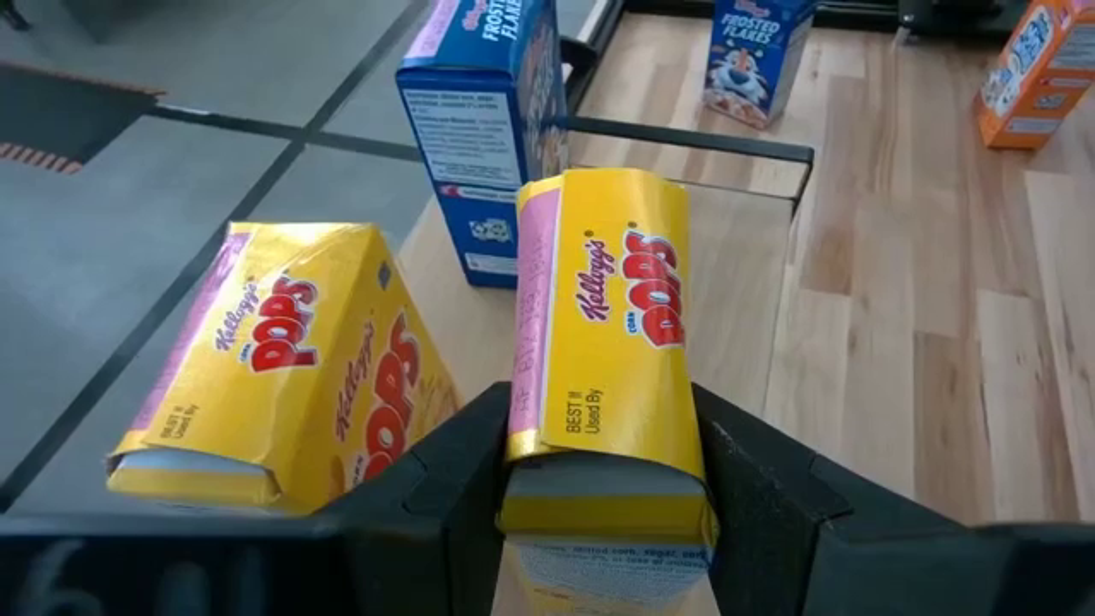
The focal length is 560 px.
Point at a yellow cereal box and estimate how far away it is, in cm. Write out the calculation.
Pixel: (606, 515)
Edges: (512, 391), (690, 391)
Size in the image = 690 - 512 = 178 px
Actual size ≈ 2.8 cm
Depth = focal length * actual size / size in the image = 560 * 2.8 / 178 = 8.8 cm
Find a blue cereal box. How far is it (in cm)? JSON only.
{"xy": [481, 71], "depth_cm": 18.1}
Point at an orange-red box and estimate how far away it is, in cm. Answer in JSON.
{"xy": [1044, 74], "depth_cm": 43.9}
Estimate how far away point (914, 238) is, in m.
0.45
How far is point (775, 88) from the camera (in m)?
0.51
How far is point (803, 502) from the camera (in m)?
0.06
